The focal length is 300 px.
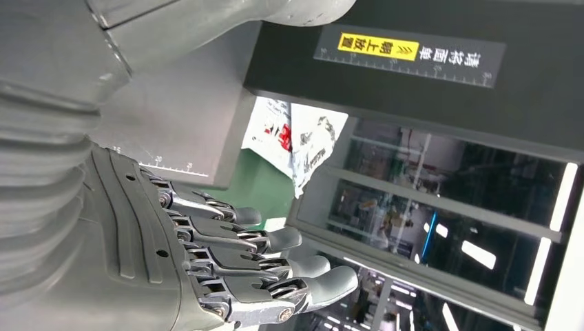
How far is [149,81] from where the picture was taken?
0.268 meters

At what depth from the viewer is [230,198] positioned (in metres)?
0.509

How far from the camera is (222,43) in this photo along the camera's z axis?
336mm
